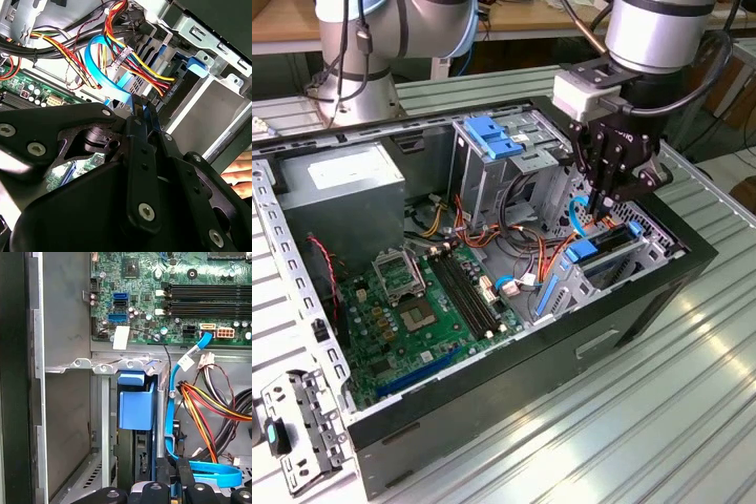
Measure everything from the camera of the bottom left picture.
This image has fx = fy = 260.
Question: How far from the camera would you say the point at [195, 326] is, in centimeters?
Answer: About 28.9 centimeters.

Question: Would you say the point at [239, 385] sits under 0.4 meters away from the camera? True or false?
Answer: True.

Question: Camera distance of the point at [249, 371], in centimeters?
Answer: Around 29.8 centimeters.

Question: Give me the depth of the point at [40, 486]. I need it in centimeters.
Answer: It's 18.7 centimeters away.

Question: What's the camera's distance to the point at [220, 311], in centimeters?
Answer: Maybe 28.0 centimeters.

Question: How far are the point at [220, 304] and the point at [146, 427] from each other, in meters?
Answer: approx 0.181 meters

